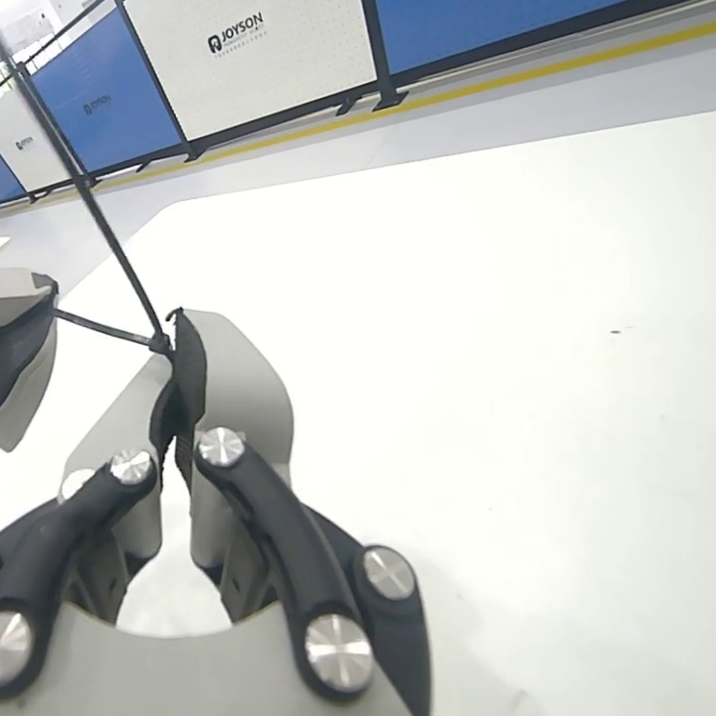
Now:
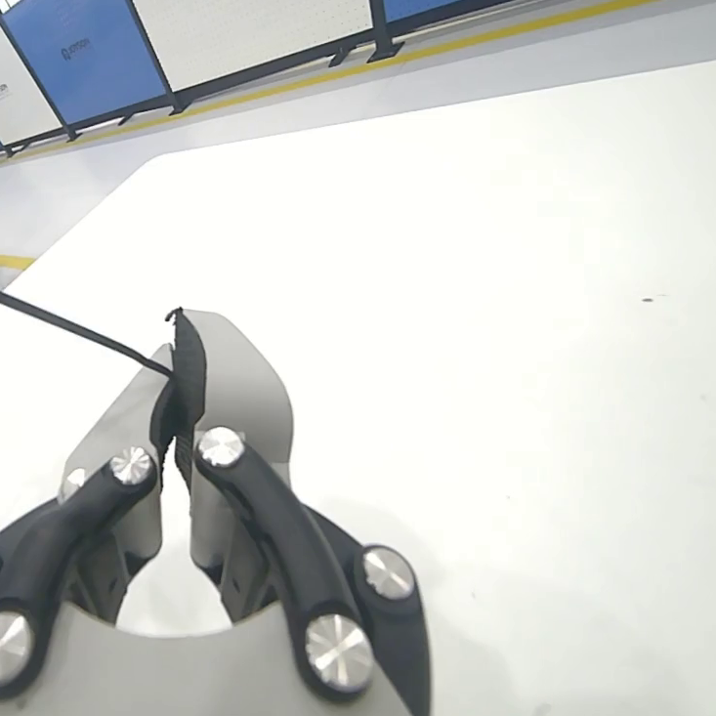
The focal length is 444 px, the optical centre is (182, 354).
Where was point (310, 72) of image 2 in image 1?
[318, 121]
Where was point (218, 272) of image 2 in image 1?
[230, 309]
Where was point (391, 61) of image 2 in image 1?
[395, 109]
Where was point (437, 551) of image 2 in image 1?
[430, 559]
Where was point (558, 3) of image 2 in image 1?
[556, 53]
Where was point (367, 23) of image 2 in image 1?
[371, 76]
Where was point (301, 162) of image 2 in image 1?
[306, 208]
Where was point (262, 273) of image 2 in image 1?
[271, 309]
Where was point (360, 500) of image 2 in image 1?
[361, 514]
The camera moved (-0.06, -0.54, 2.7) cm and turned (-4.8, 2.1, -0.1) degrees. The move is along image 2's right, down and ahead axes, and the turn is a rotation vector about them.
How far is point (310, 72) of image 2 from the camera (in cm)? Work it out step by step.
Same point in image 1: (318, 121)
Lens distortion: small
Corrected for the turn = (318, 121) rotated by (4.8, -2.1, 0.1) degrees = (307, 74)
Disparity in x = 307 - 310 = -3 px, too small to triangulate
Depth ~ 228.4 cm
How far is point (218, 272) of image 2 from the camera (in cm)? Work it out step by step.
Same point in image 1: (230, 309)
Lens distortion: small
Corrected for the turn = (230, 309) rotated by (4.8, -2.1, 0.1) degrees = (214, 271)
Disparity in x = 214 - 218 = -4 px, too small to triangulate
Depth ~ 36.7 cm
